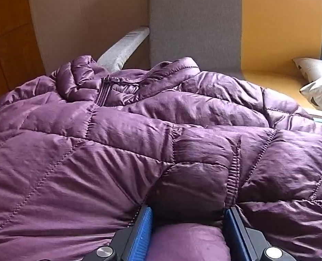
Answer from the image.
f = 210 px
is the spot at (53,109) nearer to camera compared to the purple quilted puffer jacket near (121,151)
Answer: no
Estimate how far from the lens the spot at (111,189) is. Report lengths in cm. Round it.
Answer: about 13 cm
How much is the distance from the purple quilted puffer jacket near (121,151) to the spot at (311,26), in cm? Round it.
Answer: about 103 cm
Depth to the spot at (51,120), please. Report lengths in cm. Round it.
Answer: about 17 cm
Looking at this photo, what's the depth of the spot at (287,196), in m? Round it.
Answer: about 0.10 m
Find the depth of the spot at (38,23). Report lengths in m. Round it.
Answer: about 1.25 m
